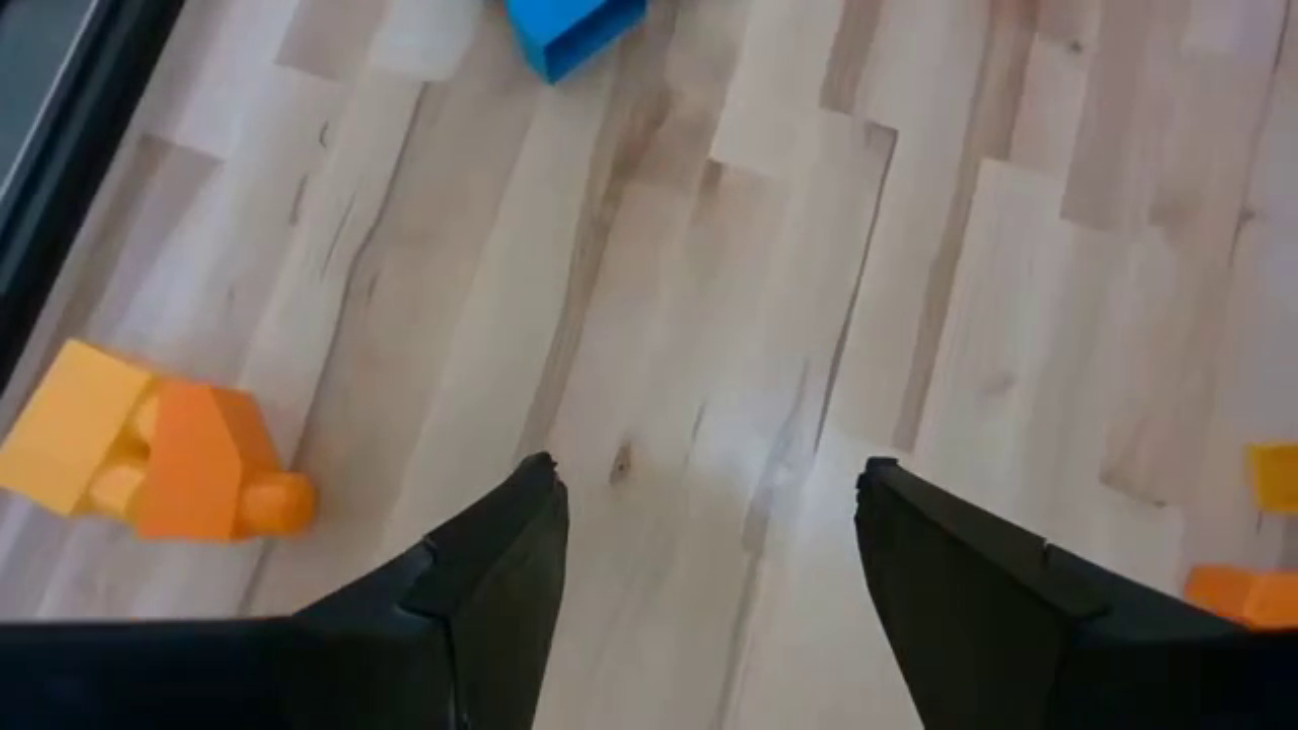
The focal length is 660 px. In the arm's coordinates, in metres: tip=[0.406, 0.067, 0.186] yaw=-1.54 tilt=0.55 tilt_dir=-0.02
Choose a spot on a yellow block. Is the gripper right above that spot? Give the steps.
Yellow block: pixel (69, 439)
Going straight down, the gripper lands at: (666, 496)
Error right in the picture: about -0.241 m
Error up in the picture: about 0.023 m
Picture right, in the arm's axes = (cos(yaw), sin(yaw)) = (cos(-1.54), sin(-1.54)) = (0.031, -1.000)
Picture up, in the arm's axes = (-sin(yaw), cos(yaw)) = (1.000, 0.031)
Move = error right * picture right + error up * picture up = -0.241 * (0.031, -1.000) + 0.023 * (1.000, 0.031) = (0.016, 0.242) m
Target = tip + move = (0.406, 0.067) + (0.016, 0.242) = (0.422, 0.309) m
Length of the move = sqrt(0.016^2 + 0.242^2) = 0.243 m
Lined up (within 0.02 m)? 0.243 >= 0.02, so no
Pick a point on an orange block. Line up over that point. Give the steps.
Orange block: pixel (218, 495)
Going straight down, the gripper lands at: (666, 496)
Error right in the picture: about -0.181 m
Error up in the picture: about 0.001 m
Picture right, in the arm's axes = (cos(yaw), sin(yaw)) = (cos(-1.54), sin(-1.54)) = (0.031, -1.000)
Picture up, in the arm's axes = (-sin(yaw), cos(yaw)) = (1.000, 0.031)
Move = error right * picture right + error up * picture up = -0.181 * (0.031, -1.000) + 0.001 * (1.000, 0.031) = (-0.005, 0.181) m
Target = tip + move = (0.406, 0.067) + (-0.005, 0.181) = (0.401, 0.248) m
Length of the move = sqrt((-0.005)^2 + 0.181^2) = 0.181 m
Already lined up (within 0.02 m)? 0.181 >= 0.02, so no
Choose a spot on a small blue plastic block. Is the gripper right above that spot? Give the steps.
Small blue plastic block: pixel (556, 41)
Going straight down, the gripper lands at: (666, 496)
Error right in the picture: about -0.051 m
Error up in the picture: about 0.214 m
Picture right, in the arm's axes = (cos(yaw), sin(yaw)) = (cos(-1.54), sin(-1.54)) = (0.031, -1.000)
Picture up, in the arm's axes = (-sin(yaw), cos(yaw)) = (1.000, 0.031)
Move = error right * picture right + error up * picture up = -0.051 * (0.031, -1.000) + 0.214 * (1.000, 0.031) = (0.212, 0.058) m
Target = tip + move = (0.406, 0.067) + (0.212, 0.058) = (0.618, 0.125) m
Length of the move = sqrt(0.212^2 + 0.058^2) = 0.220 m
Lined up (within 0.02 m)? 0.220 >= 0.02, so no
